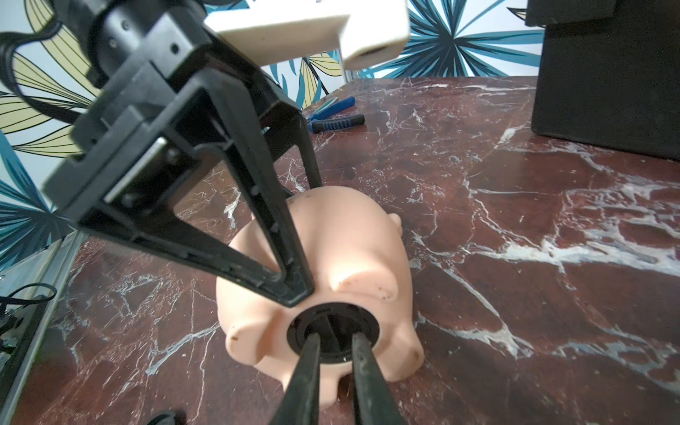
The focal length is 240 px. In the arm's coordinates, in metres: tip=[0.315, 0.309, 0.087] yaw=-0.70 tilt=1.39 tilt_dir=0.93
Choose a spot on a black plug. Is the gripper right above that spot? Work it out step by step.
Black plug: at (333, 327)
Going straight down, the gripper lands at: (370, 409)
Gap right in the picture ~ -0.005 m
Gap up in the picture ~ 0.013 m
Picture right, in the arm's axes = (cos(yaw), sin(yaw)) = (cos(-0.70), sin(-0.70)) = (0.765, -0.644)
Picture up, in the arm's axes = (-sin(yaw), cos(yaw)) = (0.644, 0.765)
Move = gap right * picture right + gap up * picture up = -0.005 * (0.765, -0.644) + 0.013 * (0.644, 0.765) = (0.005, 0.013) m
Target = tip + move = (0.315, 0.309) + (0.005, 0.013) = (0.320, 0.322) m
Distance to move = sqrt(0.005**2 + 0.013**2) = 0.014 m
Lined up (within 0.02 m)? 0.014 < 0.02, so yes
